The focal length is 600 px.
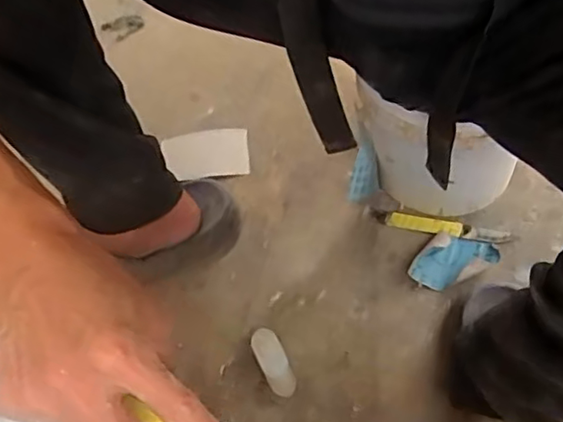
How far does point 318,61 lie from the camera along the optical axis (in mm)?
488

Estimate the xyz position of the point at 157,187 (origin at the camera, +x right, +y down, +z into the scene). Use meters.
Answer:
(-0.119, -0.022, 0.620)

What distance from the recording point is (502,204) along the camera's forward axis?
2.202ft

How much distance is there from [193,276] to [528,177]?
398 millimetres

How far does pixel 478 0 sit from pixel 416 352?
1.192 feet

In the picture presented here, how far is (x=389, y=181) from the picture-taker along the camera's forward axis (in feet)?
2.18

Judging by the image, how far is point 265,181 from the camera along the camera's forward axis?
74.1 cm

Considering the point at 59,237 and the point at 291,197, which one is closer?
the point at 59,237

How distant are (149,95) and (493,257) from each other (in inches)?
20.36

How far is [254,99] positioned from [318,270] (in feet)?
0.89

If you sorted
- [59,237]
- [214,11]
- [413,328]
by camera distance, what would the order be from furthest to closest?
1. [413,328]
2. [214,11]
3. [59,237]

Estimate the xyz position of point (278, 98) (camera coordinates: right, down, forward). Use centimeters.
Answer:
(0.1, -14.7, 81.1)

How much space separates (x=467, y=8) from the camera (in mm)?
360

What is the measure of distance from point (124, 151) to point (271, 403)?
279mm

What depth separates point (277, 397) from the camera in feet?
1.95

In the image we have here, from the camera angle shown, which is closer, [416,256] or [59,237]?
[59,237]

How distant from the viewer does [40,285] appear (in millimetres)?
324

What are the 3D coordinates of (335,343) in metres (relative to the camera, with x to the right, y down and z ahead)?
(0.059, 0.137, 0.615)

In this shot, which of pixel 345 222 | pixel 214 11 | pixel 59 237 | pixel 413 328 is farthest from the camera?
pixel 345 222

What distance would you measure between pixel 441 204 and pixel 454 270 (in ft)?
0.25

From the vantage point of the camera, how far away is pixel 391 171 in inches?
25.40

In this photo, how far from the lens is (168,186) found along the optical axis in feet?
2.08

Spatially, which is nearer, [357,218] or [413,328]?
[413,328]
